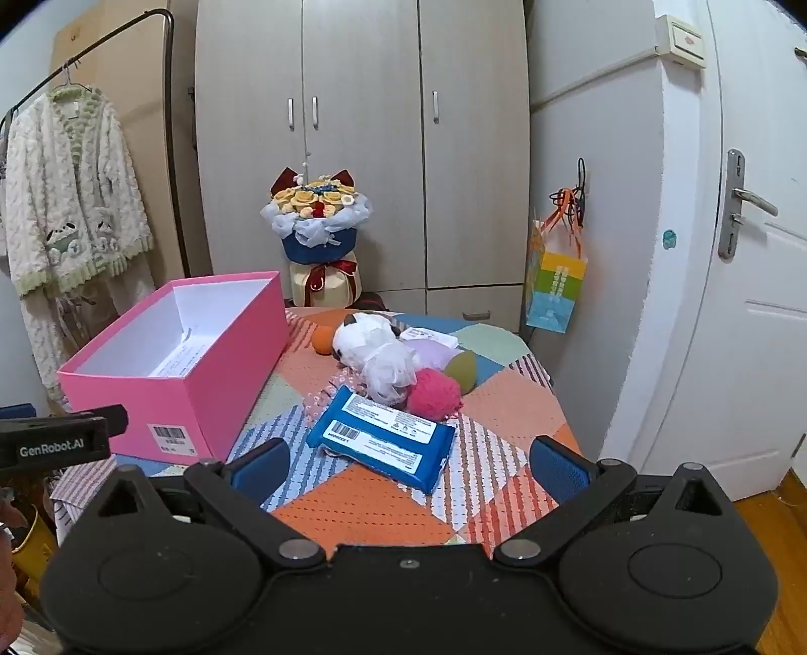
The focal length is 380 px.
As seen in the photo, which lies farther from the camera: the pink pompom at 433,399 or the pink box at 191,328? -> The pink box.
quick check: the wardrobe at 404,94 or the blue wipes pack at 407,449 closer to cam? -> The blue wipes pack.
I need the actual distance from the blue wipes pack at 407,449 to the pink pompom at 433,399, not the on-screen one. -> 6.6 cm.
